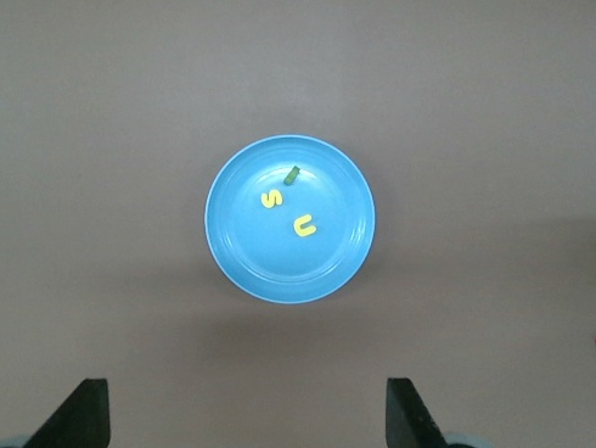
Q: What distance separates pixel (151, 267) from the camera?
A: 574 millimetres
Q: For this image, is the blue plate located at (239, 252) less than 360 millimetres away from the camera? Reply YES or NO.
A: NO
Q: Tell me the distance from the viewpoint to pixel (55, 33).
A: 536 millimetres
